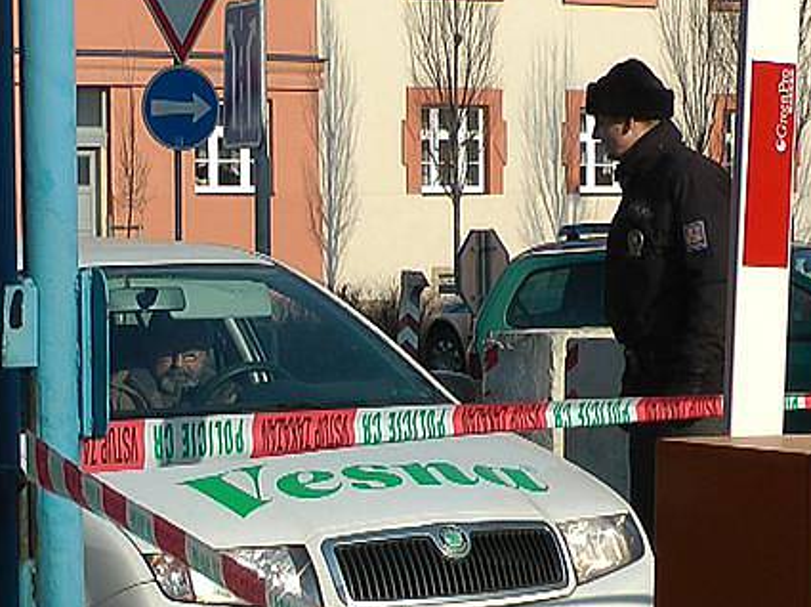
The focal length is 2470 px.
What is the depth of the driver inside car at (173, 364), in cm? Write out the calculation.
Edges: (112, 362), (220, 362)
Real size ≈ 31.7 cm
Size in the image = 220 - 112 = 108 px
Depth = focal length * real size / size in the image = 2470 * 31.7 / 108 = 725.0 cm
